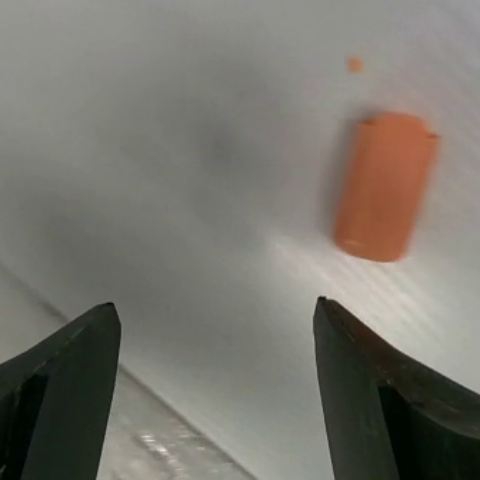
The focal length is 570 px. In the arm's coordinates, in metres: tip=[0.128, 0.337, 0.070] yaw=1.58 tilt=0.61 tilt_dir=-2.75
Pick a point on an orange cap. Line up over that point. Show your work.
Orange cap: at (393, 157)
Spot straight below the gripper: (253, 257)
Offset right in the image ≈ 0.042 m
Offset up in the image ≈ 0.037 m
Image right, in the arm's axes = (cos(yaw), sin(yaw)) = (cos(1.58), sin(1.58)) = (-0.009, 1.000)
Image up, in the arm's axes = (-sin(yaw), cos(yaw)) = (-1.000, -0.009)
Move = offset right × image right + offset up × image up = 0.042 × (-0.009, 1.000) + 0.037 × (-1.000, -0.009) = (-0.037, 0.042) m
New position = tip + move = (0.128, 0.337) + (-0.037, 0.042) = (0.091, 0.379) m
Distance to move = √((-0.037)² + 0.042²) = 0.056 m
Lined up before the move (within 0.02 m)? 0.056 ≥ 0.02, so no
